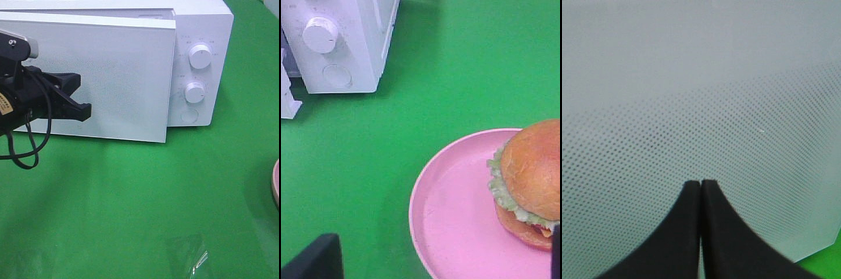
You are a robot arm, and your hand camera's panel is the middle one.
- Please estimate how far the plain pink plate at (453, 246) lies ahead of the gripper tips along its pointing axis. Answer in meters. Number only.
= 0.234
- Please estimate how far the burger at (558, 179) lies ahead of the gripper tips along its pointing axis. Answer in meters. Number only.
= 0.197
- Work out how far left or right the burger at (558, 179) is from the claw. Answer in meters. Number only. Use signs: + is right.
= 0.100
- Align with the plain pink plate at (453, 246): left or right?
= right
